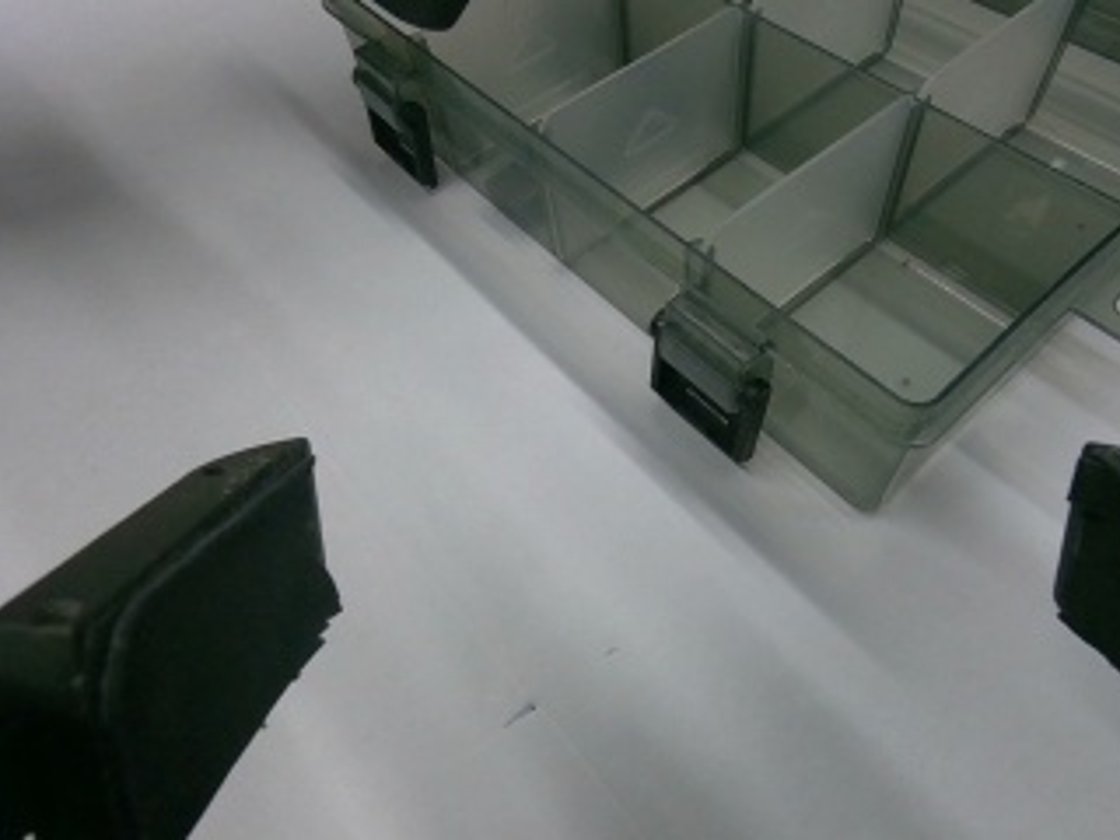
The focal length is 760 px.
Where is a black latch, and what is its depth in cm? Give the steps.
Pixel: (712, 365)
Edge pixels: (657, 350), (766, 413)
Apparent size = √((766 − 657)² + (413 − 350)²) = 126 px
Real size ≈ 2.4 cm
Distance = focal length × real size ÷ apparent size = 760 × 2.4 ÷ 126 = 14.5 cm
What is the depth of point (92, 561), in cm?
6.2
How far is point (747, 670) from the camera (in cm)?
13.7
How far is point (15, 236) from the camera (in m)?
0.21
